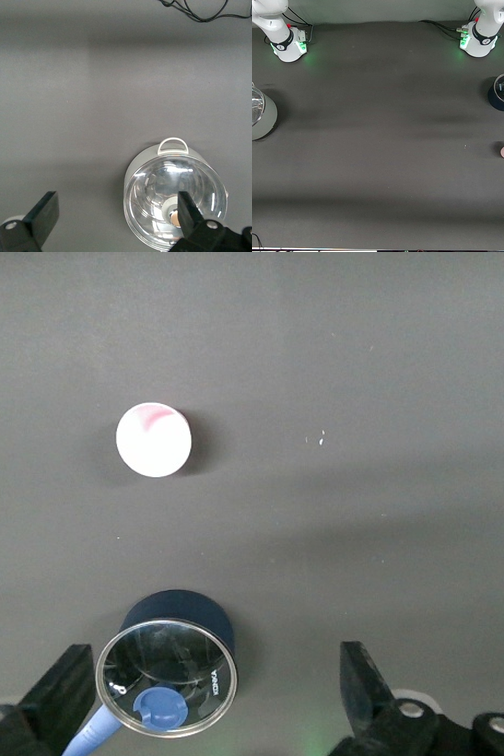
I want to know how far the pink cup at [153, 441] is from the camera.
Around 17.6 inches.
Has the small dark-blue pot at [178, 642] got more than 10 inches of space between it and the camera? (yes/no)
Yes.
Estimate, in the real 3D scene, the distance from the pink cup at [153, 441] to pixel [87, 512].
Around 6.1 inches.
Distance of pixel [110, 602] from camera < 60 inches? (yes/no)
Yes.
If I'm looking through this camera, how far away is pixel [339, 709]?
Around 24.7 inches.
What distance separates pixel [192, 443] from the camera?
Around 20.1 inches.
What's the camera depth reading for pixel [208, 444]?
Around 20.2 inches.
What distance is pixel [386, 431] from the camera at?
Around 20.3 inches.
